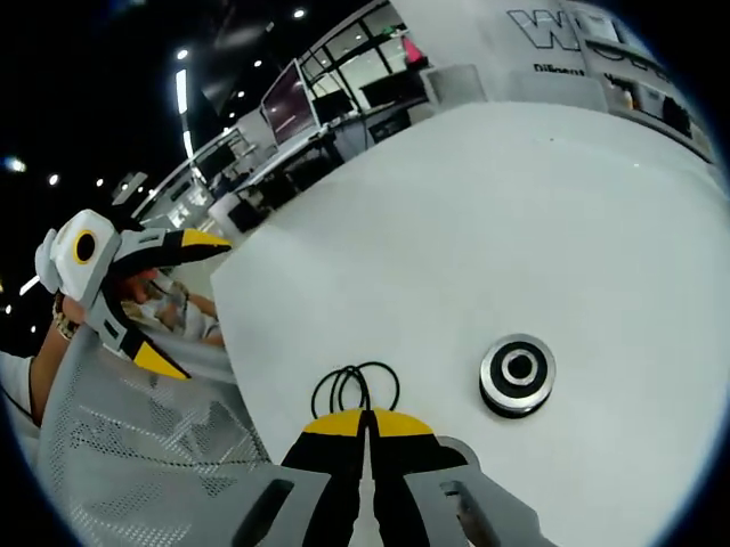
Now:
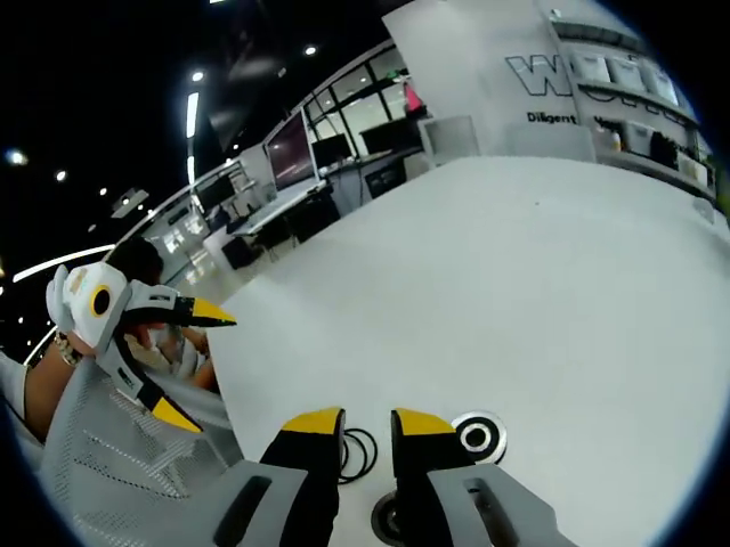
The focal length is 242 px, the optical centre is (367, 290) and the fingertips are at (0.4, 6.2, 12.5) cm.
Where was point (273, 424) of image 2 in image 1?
[283, 377]
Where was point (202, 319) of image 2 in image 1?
[192, 248]
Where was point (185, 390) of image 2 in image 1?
[183, 345]
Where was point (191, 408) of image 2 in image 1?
[187, 362]
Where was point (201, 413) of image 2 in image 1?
[200, 367]
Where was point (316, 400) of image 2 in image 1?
[330, 345]
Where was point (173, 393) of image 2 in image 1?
[168, 347]
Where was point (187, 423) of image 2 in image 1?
[175, 372]
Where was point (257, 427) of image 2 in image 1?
[265, 379]
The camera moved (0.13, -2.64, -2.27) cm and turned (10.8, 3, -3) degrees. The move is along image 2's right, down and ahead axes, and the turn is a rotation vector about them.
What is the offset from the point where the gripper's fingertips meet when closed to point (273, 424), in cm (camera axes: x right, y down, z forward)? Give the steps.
Match in image 1: (283, 377)
Lens distortion: too large to triangulate
Depth ~ 19.6 cm
Right of the camera ~ -9.2 cm
Down from the camera ~ 13.0 cm
Offset = (right, down, depth) - fingertips = (-9.2, 13.0, 19.6) - (0.4, 6.2, 12.5) = (-9.6, 6.8, 7.1) cm
Would closing now pinch that exact spot? no
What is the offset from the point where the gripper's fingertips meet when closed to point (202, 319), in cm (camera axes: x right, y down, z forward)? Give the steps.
Match in image 1: (192, 248)
Lens distortion: large, but it mostly cancels out here
Corrected for the turn = (192, 248) rotated by (-10.8, -3, 3) degrees = (177, 284)
Parallax in y = 284 - 319 = -35 px
Pixels from centre = 284 - 290 = -6 px
Depth = (focal length * move down - pixels from centre * move ahead) / parallax = (242 * (-2.64) - (-6) * (-2.27)) / (-35) = (-638.88 - 13.62) / (-35) = -652.5 / (-35) = 18.6 cm
Right of the camera ~ -15.4 cm
Down from the camera ~ 2.7 cm
Offset = (right, down, depth) - fingertips = (-15.4, 2.7, 18.6) - (0.4, 6.2, 12.5) = (-15.8, -3.5, 6.1) cm
Would closing now pinch that exact spot? no
